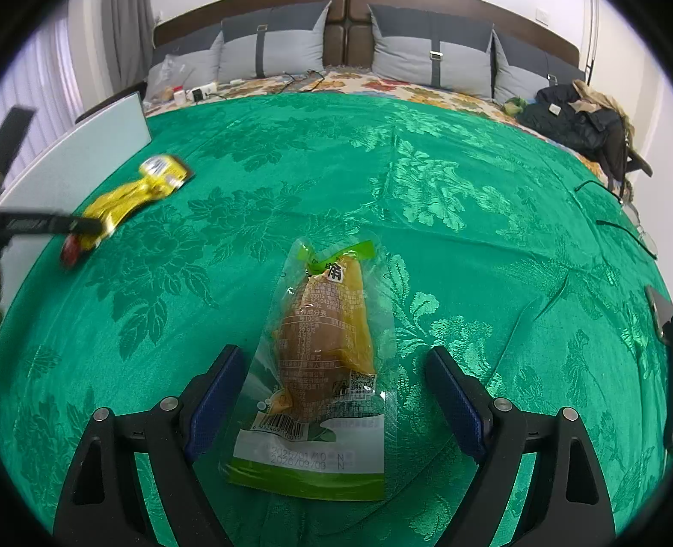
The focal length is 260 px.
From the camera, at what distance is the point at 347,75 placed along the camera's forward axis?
35.81 inches

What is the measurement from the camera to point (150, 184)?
0.664 ft

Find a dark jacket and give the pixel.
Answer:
(580, 120)

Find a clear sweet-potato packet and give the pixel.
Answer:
[323, 360]

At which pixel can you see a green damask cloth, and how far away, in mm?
[422,176], 221 mm

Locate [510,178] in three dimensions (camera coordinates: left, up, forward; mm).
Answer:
(-195, 107, 235)

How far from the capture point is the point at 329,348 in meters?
0.10

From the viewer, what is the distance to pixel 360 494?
0.08m

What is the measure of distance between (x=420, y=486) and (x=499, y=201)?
22.9 centimetres

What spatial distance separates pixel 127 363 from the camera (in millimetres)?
109

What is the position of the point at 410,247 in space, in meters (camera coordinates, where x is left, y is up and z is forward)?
(-0.047, 0.017, 0.163)

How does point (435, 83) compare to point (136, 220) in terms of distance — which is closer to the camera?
point (136, 220)

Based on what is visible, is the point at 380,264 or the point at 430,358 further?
the point at 380,264

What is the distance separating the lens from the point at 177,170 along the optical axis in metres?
0.21

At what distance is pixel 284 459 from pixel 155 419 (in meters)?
0.05

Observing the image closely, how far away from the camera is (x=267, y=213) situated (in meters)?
0.18

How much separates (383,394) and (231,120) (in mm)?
415

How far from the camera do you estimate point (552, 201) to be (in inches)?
8.50

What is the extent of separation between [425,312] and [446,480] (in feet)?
0.28

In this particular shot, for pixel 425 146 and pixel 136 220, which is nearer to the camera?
pixel 136 220
